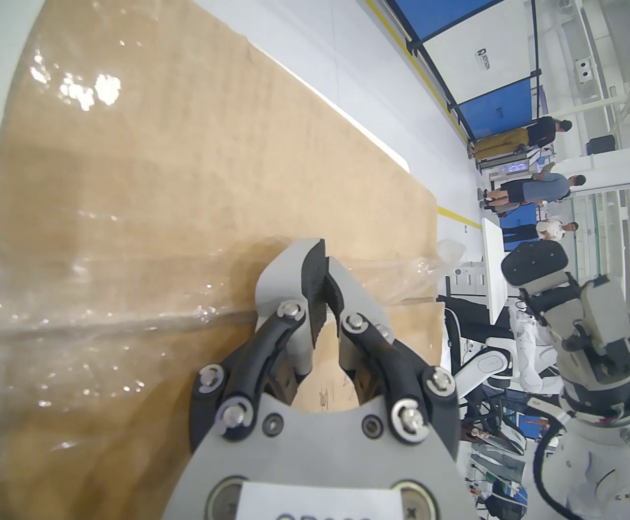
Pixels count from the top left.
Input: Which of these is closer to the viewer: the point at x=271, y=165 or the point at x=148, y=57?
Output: the point at x=148, y=57
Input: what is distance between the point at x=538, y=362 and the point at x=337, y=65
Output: approximately 215 cm
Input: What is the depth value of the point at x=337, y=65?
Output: approximately 138 cm
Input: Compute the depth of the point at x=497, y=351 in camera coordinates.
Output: approximately 156 cm
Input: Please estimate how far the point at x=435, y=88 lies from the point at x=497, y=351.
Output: approximately 304 cm
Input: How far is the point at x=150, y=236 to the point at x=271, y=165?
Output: approximately 6 cm
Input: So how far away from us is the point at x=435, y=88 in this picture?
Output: approximately 281 cm
